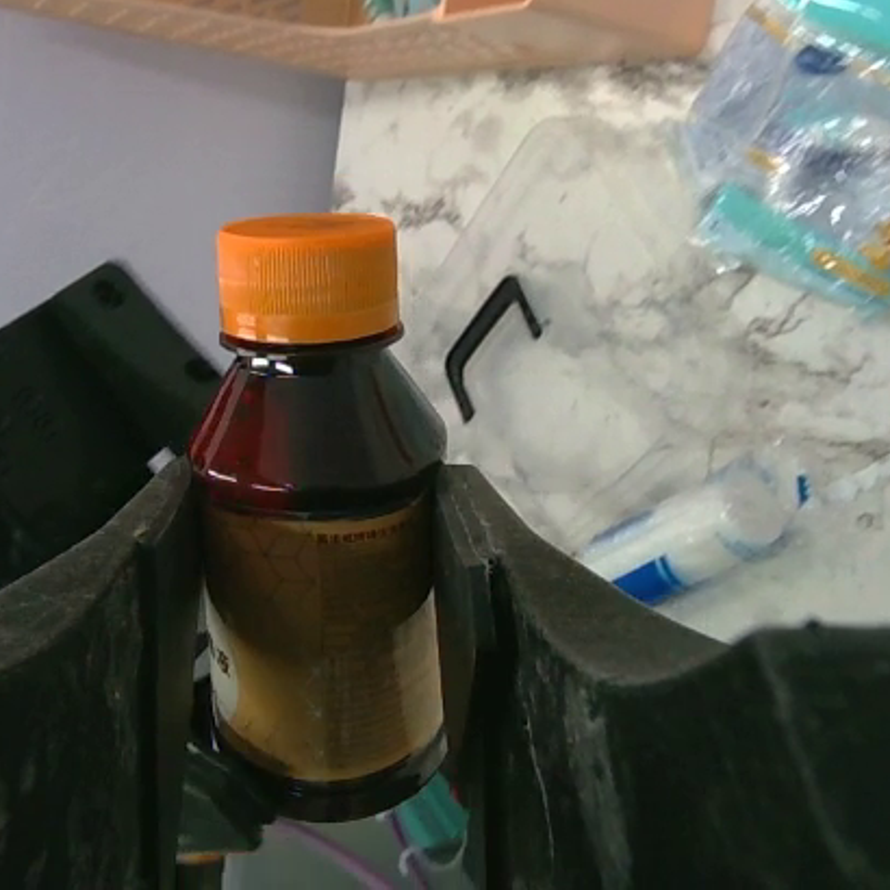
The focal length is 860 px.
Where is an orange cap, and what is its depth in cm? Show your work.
Pixel: (302, 276)
Opposite edges: (221, 281), (396, 275)
Span in pixels = sqrt((396 - 221)^2 + (281 - 275)^2) = 175 px
Actual span ≈ 2.7 cm
Depth = focal length * actual span / span in pixels = 860 * 2.7 / 175 = 13.3 cm
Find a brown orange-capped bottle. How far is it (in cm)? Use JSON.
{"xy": [318, 450], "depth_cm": 12.5}
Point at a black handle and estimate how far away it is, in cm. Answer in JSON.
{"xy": [504, 294], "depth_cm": 41.9}
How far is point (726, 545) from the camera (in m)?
0.297
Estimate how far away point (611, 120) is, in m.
0.391
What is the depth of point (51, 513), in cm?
20.0
